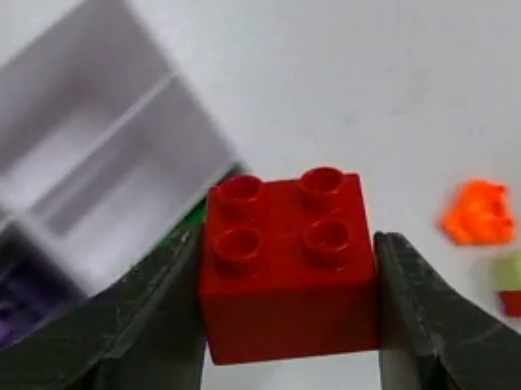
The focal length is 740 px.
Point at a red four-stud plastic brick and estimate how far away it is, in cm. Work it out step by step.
Pixel: (285, 257)
Edges: (276, 182), (296, 357)
Span in the image = √((296 − 276)² + (357 − 182)²) = 176 px
Real span ≈ 3.4 cm
Depth = focal length × real span ÷ span in the image = 740 × 3.4 ÷ 176 = 14.3 cm
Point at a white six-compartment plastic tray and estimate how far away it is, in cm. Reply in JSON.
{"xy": [94, 107], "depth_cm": 43.3}
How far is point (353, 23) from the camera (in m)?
0.517
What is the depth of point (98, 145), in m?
0.323
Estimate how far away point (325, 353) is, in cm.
13.9
